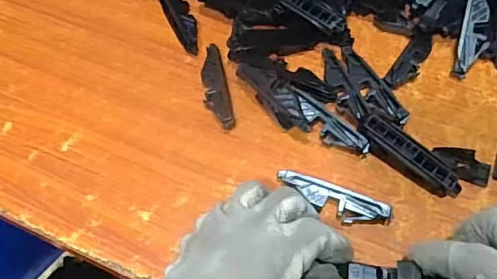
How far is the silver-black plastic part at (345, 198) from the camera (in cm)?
34.3
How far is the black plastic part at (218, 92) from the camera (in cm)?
39.8
